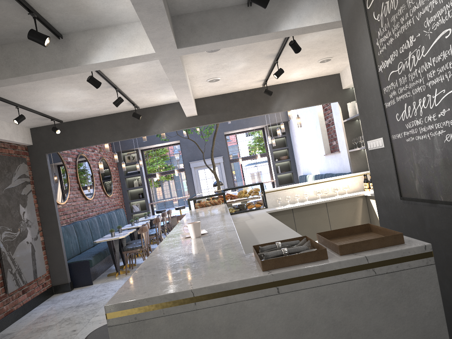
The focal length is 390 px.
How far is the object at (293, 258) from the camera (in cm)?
149.1
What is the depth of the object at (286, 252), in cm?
150.4
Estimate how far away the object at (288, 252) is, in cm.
154.0
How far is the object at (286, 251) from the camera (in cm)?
150.4
